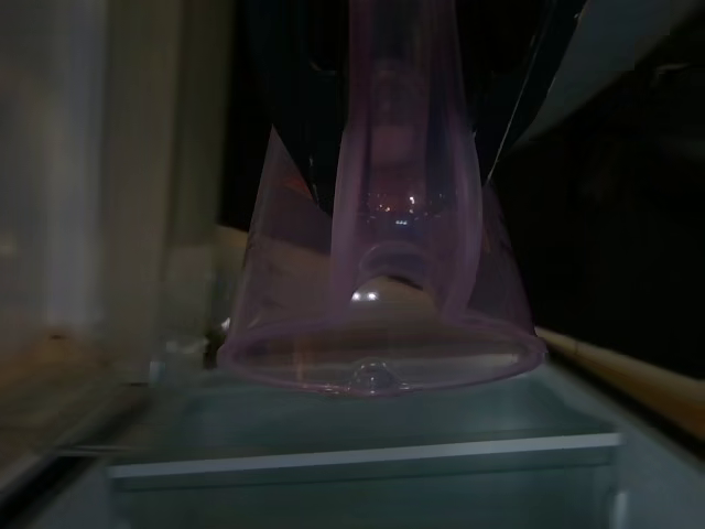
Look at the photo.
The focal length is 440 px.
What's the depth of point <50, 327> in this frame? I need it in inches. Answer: around 14.4 inches
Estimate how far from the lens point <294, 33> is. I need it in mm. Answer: around 60 millimeters
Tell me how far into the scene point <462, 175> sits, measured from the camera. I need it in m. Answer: around 0.073 meters
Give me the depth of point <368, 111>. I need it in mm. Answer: around 72 millimeters
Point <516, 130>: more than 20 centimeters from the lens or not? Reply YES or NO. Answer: NO
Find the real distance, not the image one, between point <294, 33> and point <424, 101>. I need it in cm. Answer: around 2.4 centimeters
